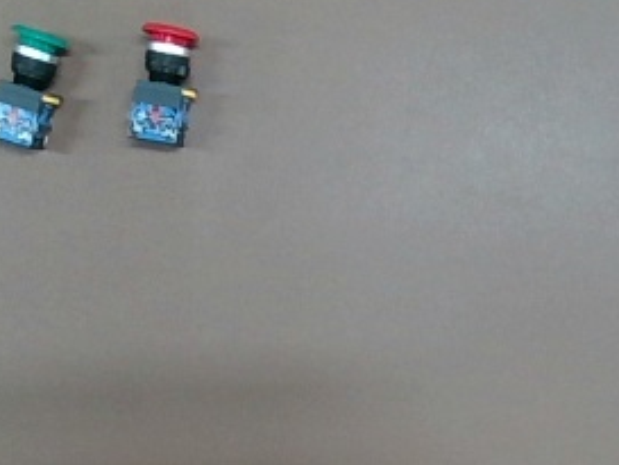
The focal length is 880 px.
the spot at x=481, y=198 distance from lens: 62 centimetres.
the spot at x=472, y=223 distance from lens: 62 centimetres.
the spot at x=189, y=57 distance from lens: 63 centimetres.
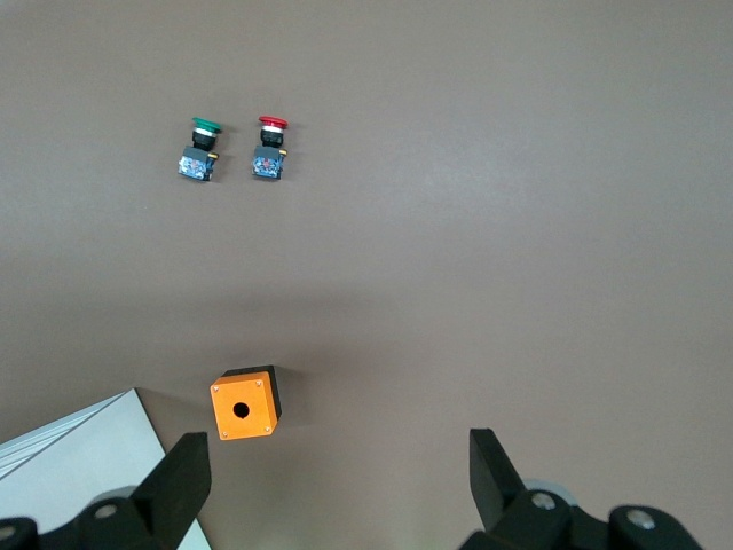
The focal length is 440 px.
the spot at x=490, y=116 distance from lens: 60 centimetres.
the spot at x=553, y=237 distance from lens: 61 centimetres.
the spot at x=599, y=38 distance from lens: 58 centimetres.
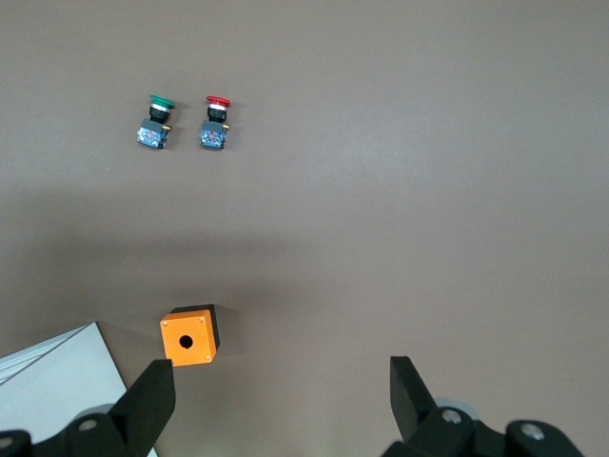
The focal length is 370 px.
the spot at x=324, y=287 distance from lens: 64 centimetres.
the spot at x=37, y=85 distance from lens: 59 centimetres.
the spot at x=125, y=188 distance from lens: 62 centimetres.
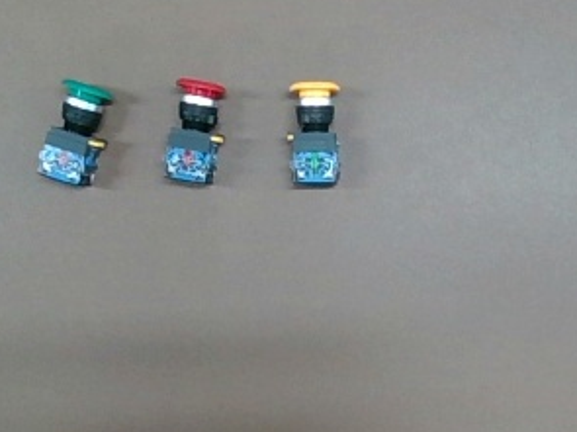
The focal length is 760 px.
the spot at x=251, y=77 distance from lens: 63 centimetres.
the spot at x=57, y=133 distance from lens: 62 centimetres.
the spot at x=118, y=6 distance from lens: 64 centimetres.
